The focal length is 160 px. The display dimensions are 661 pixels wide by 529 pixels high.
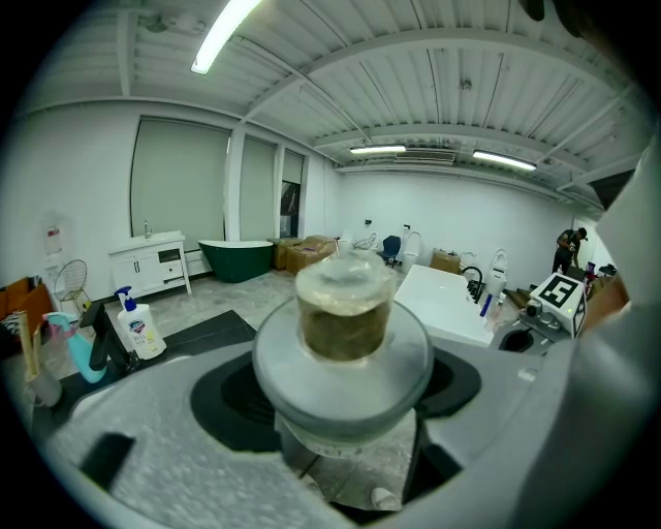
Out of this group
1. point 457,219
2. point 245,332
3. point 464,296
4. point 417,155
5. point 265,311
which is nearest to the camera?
point 245,332

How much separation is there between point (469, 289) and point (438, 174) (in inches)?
129.04

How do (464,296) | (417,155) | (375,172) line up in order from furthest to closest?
1. (375,172)
2. (417,155)
3. (464,296)

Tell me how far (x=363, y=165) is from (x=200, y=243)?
159.98 inches

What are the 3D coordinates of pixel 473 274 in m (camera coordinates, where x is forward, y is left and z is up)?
(2.728, -3.053, -0.258)

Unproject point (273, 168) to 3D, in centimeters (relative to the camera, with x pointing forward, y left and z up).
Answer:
(291.4, 128.4, 199.7)

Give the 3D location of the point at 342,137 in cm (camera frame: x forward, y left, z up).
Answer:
(269.9, -18.2, 255.9)

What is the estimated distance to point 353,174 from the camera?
4.351 metres

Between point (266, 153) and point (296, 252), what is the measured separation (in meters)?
2.216

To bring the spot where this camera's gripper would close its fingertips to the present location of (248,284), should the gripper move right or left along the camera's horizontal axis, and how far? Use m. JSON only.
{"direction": "left", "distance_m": 1.304}

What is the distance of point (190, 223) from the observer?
1.939m

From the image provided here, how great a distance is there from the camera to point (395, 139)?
2.615m

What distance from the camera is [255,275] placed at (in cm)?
244.2

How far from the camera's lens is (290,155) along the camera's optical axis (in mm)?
3223

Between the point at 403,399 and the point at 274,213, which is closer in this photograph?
the point at 403,399

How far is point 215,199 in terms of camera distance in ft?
7.190

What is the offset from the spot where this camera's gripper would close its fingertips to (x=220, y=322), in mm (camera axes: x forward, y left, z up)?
(327, 386, -149)

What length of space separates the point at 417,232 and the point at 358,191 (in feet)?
6.871

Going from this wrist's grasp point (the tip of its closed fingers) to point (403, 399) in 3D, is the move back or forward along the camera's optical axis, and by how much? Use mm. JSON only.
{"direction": "back", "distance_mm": 52}

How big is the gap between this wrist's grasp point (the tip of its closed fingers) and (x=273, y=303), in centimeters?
195.1

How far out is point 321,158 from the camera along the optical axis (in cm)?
380.9

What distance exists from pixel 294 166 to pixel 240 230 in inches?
82.02

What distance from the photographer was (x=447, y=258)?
2.820 meters

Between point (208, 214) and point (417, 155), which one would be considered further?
point (417, 155)

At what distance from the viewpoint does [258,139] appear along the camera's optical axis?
7.997 ft

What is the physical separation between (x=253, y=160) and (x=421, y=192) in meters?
3.904

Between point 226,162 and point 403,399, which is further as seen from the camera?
point 226,162
